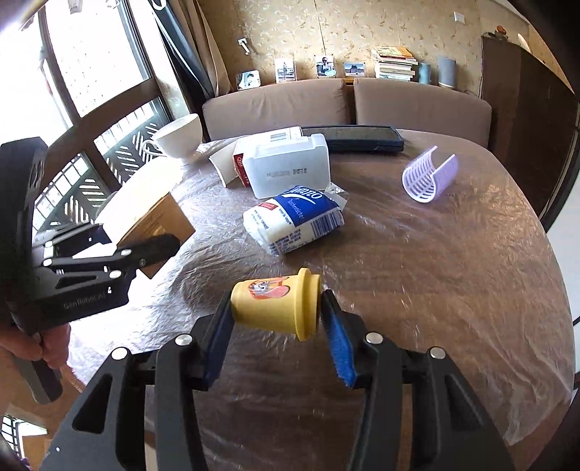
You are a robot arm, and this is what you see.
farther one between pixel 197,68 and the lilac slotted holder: Pixel 197,68.
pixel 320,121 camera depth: 1154mm.
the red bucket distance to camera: Not visible.
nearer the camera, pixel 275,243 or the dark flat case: Pixel 275,243.
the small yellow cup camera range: 102mm.
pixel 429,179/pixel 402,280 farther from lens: Pixel 429,179.
